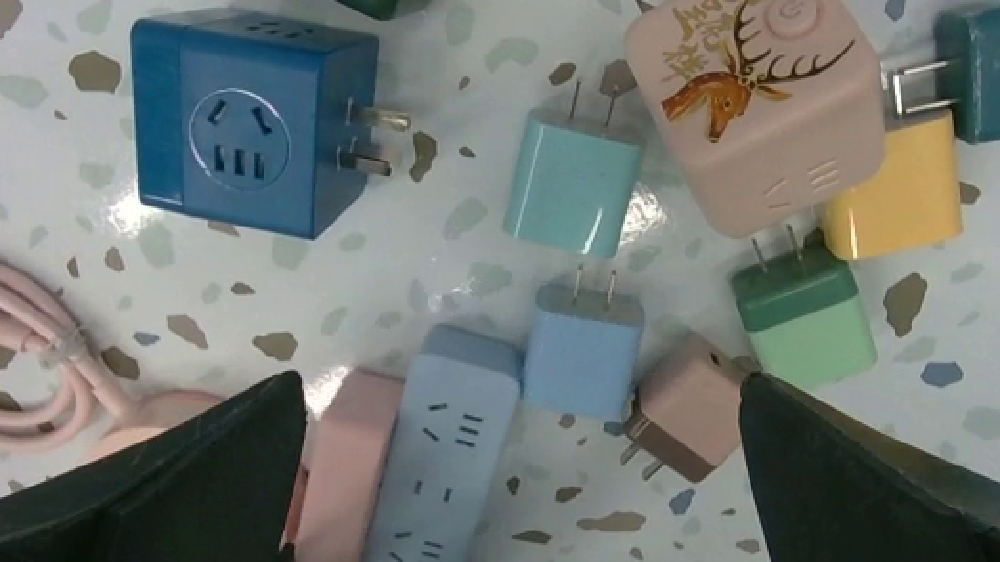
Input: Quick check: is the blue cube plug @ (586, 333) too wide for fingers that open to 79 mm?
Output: nope
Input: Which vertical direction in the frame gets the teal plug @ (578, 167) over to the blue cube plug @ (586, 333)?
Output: down
